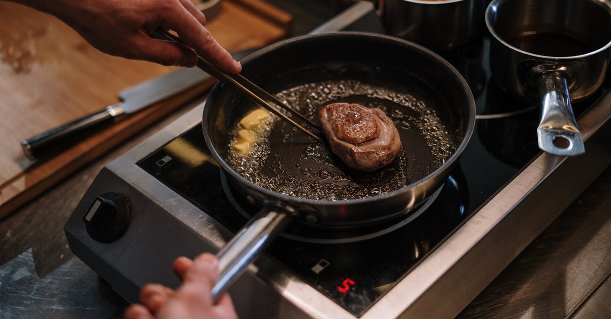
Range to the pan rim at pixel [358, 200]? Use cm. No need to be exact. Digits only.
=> 76
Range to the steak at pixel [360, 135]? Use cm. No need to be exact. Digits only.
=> 88
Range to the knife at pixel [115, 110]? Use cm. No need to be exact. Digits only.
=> 111
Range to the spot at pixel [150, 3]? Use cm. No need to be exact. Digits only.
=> 84
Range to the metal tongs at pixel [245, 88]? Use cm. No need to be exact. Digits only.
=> 89
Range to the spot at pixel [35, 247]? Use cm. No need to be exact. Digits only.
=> 98
